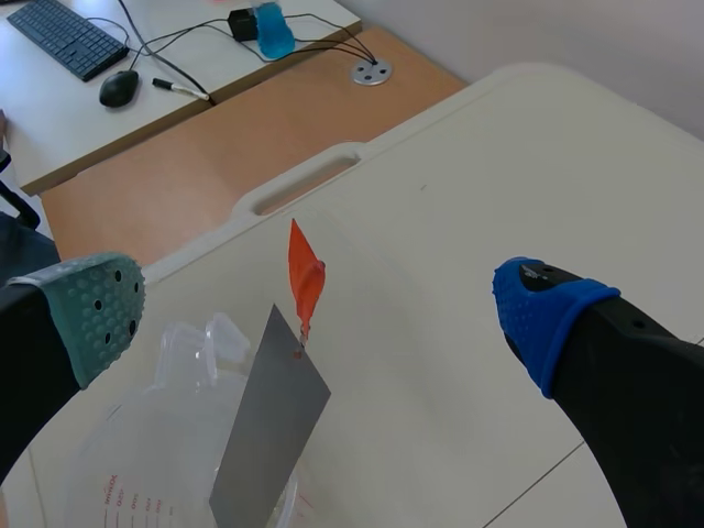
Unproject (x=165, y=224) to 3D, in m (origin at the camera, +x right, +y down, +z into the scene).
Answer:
(-0.290, -0.056, 0.644)

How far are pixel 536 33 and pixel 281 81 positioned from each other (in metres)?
0.44

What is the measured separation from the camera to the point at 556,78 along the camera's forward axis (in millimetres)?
389

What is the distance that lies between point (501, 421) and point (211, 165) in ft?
1.99

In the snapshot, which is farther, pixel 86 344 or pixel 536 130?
pixel 536 130

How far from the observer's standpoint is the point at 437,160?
1.170 feet

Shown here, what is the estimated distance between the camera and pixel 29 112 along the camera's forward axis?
810 millimetres

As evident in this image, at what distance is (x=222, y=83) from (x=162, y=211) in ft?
0.95

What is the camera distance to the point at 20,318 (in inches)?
2.95

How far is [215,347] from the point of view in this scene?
0.956 feet

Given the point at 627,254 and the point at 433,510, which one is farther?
the point at 627,254

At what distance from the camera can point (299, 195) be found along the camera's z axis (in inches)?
14.57

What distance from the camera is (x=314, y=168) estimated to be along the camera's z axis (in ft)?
1.24

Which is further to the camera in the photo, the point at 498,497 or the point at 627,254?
the point at 627,254

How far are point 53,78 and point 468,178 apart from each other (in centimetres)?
92.8

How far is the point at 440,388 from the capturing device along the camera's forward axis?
0.26 m

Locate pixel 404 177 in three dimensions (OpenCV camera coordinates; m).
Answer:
(0.037, -0.069, 0.351)

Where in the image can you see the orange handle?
(305, 276)
